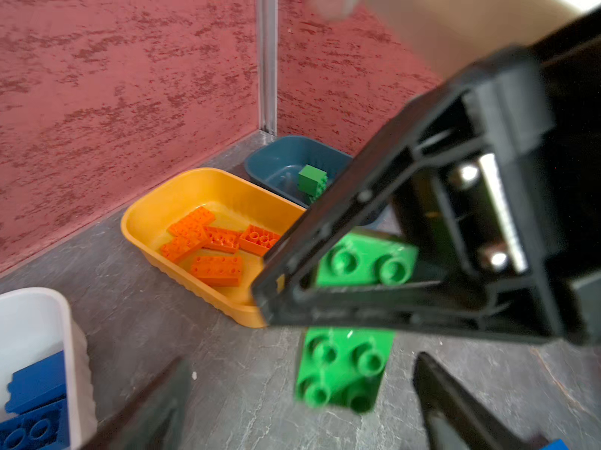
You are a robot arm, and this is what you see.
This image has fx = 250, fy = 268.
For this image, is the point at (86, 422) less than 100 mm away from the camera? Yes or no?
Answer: no
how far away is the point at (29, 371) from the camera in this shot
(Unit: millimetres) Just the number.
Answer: 231
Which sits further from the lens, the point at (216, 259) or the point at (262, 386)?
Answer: point at (216, 259)
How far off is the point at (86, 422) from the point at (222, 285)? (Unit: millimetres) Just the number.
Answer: 164
